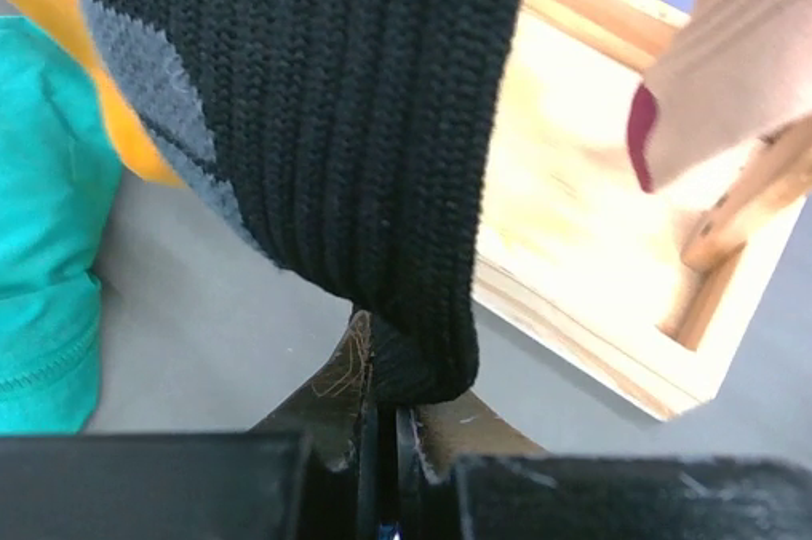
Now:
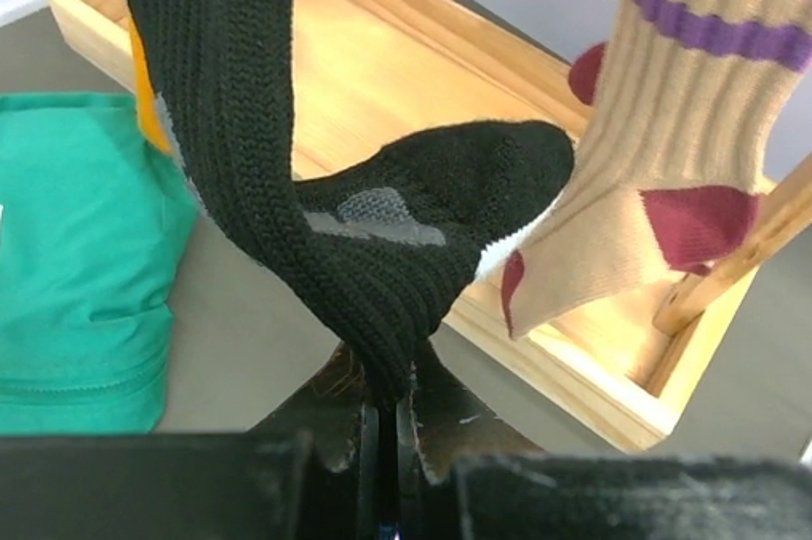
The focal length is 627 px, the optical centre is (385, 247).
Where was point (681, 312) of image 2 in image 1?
[718, 244]
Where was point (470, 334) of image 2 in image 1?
hidden
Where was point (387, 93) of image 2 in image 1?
hidden
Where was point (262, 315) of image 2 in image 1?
[214, 278]
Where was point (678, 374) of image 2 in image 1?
[718, 320]
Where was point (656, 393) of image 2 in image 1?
[691, 346]
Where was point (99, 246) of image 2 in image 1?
out of view
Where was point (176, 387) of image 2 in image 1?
[113, 370]
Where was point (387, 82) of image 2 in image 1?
out of view
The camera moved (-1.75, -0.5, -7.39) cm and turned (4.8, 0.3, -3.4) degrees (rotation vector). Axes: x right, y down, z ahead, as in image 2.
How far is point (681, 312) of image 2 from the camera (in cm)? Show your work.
Match in image 1: (718, 244)
Lens distortion: small
With the camera's turn undone = (718, 244) rotated by (-4.8, -0.3, 3.4) degrees = (713, 316)
Shift in x = 713 - 681 = 32 px
Pixels from centre = 713 - 385 = 328 px
Depth = (focal length * move right - pixels from centre * move ahead) / shift = (627 * (-1.75) - 328 * (-7.39)) / 32 = (-1097.25 - (-2423.92)) / 32 = 1326.67 / 32 = 41.5 cm
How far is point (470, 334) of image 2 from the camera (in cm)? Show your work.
Match in image 1: hidden, so can't triangulate
Estimated depth ~ 42.7 cm
